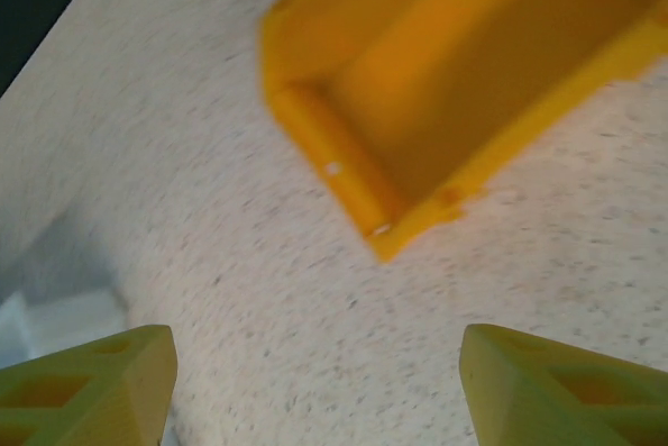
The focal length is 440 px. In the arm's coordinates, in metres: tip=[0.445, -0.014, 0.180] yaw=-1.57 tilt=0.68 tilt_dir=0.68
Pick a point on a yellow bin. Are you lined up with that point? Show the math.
Yellow bin: at (445, 32)
Where the gripper would land if lowered vertically: (450, 259)
Error right in the image ≈ 0.001 m
Error up in the image ≈ 0.125 m
Image right, in the arm's axes = (cos(yaw), sin(yaw)) = (cos(-1.57), sin(-1.57)) = (0.001, -1.000)
Image up, in the arm's axes = (-sin(yaw), cos(yaw)) = (1.000, 0.001)
Move = error right * image right + error up * image up = 0.001 * (0.001, -1.000) + 0.125 * (1.000, 0.001) = (0.125, -0.001) m
Target = tip + move = (0.445, -0.014) + (0.125, -0.001) = (0.570, -0.015) m
Distance to move = sqrt(0.125^2 + (-0.001)^2) = 0.125 m
Lined up (within 0.02 m)? 0.125 >= 0.02, so no
